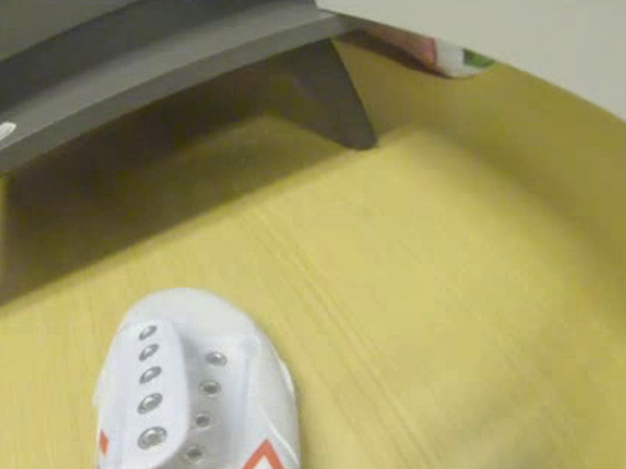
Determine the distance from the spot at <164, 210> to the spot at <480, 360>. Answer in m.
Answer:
0.250
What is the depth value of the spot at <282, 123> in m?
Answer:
0.420
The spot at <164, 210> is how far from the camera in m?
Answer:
0.352
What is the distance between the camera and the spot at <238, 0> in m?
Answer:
0.345
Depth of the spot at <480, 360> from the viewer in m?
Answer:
0.237
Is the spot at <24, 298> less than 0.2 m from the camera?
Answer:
no
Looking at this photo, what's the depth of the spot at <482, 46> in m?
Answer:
0.191
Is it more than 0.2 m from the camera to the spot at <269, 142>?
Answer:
yes
